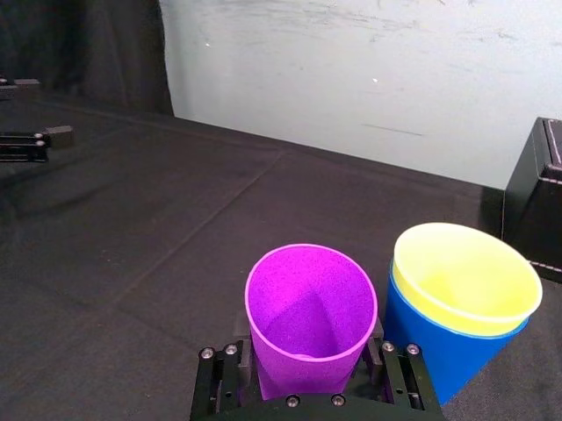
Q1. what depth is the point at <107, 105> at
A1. 0.633 m

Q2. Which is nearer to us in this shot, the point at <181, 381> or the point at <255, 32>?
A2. The point at <181, 381>

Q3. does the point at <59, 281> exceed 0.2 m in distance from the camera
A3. Yes

